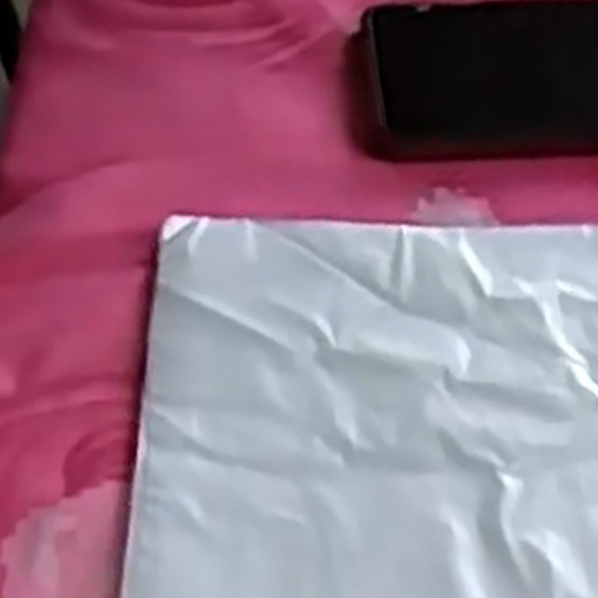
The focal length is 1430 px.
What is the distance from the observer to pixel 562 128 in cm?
47.5

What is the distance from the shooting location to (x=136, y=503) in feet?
1.268

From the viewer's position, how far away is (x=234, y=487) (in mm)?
391

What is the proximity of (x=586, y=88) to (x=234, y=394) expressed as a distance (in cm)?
16.8

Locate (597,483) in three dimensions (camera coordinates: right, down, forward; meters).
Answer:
(0.081, 0.051, 0.390)

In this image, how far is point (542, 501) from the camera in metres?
0.386

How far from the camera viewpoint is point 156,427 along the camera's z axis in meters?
0.401

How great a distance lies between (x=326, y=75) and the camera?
1.654 ft

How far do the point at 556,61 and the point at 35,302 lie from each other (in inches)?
7.70

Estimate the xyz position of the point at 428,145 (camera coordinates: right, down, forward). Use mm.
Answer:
(43, -51, 473)

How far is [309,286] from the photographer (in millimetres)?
432

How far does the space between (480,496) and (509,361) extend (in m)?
0.047

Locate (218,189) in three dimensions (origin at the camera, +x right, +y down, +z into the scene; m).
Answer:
(-0.026, -0.035, 0.459)

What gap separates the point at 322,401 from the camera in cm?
40.8

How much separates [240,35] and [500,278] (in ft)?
0.483

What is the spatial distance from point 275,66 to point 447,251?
4.36 inches

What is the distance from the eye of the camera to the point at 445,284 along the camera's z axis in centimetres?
43.2

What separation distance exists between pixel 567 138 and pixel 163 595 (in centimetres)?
20.6

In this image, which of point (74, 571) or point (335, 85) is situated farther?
point (335, 85)
